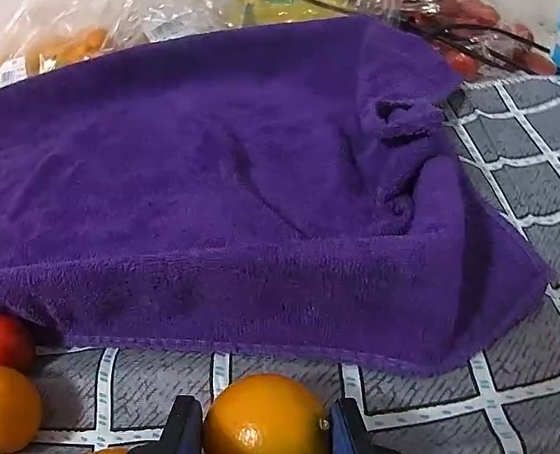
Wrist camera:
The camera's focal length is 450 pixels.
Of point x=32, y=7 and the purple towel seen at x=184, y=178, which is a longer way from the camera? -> Point x=32, y=7
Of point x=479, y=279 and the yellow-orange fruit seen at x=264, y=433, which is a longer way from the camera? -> Point x=479, y=279
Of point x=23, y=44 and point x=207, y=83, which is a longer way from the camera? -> Point x=23, y=44
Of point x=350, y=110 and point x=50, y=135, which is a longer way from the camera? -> Point x=50, y=135
